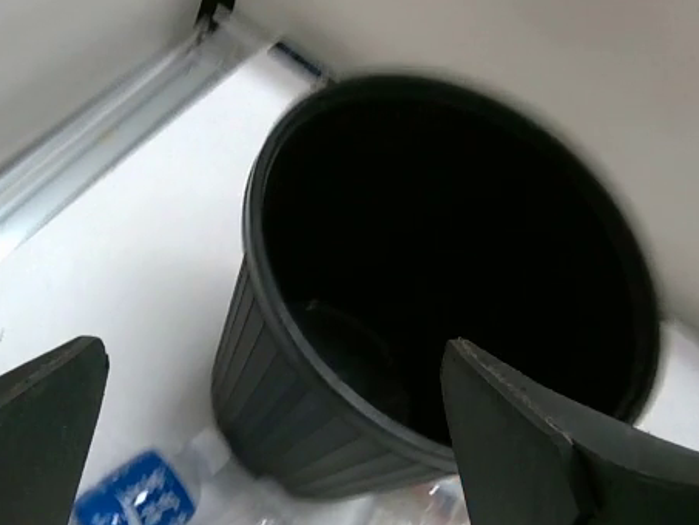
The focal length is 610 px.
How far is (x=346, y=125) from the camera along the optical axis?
1.197 ft

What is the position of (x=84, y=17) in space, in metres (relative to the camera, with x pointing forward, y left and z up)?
(0.537, 0.242, 0.224)

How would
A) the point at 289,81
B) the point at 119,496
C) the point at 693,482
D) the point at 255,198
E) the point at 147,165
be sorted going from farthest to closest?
the point at 289,81, the point at 147,165, the point at 119,496, the point at 255,198, the point at 693,482

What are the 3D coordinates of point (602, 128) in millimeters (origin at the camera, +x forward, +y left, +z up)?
(643, -255, 135)

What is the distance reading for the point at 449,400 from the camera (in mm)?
145

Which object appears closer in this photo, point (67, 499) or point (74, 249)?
point (67, 499)

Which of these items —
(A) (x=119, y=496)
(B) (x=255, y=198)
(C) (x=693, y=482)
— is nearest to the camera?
(C) (x=693, y=482)

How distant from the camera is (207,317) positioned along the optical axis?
53.6 centimetres

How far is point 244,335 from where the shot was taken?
33.8cm

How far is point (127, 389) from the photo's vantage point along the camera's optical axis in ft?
1.570

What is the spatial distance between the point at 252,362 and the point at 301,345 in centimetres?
8.1

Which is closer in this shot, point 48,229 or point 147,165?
point 48,229

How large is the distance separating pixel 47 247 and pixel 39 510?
18.08 inches

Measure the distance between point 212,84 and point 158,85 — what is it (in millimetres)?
62

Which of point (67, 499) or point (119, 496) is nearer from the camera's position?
point (67, 499)

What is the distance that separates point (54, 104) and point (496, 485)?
23.61 inches

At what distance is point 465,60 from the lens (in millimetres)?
662

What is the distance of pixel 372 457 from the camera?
30.3 centimetres

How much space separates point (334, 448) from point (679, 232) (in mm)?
531

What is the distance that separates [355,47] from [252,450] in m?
0.486

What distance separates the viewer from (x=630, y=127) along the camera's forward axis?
2.059 feet

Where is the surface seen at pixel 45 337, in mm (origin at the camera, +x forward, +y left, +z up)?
(475, 250, -62)

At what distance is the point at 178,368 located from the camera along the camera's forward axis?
50.3cm
